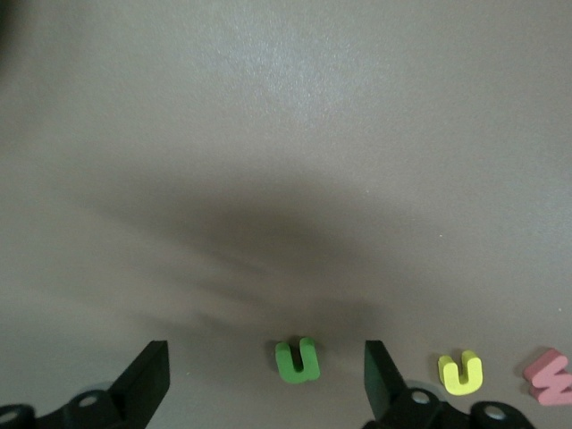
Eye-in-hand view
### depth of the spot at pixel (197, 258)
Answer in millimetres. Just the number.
189

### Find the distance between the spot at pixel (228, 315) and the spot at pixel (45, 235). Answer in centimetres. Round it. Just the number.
11

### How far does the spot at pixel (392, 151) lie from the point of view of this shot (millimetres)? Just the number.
180

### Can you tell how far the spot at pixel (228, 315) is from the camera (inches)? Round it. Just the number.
8

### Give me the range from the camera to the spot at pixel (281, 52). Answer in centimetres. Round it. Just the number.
17

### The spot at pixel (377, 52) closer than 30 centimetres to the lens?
Yes.

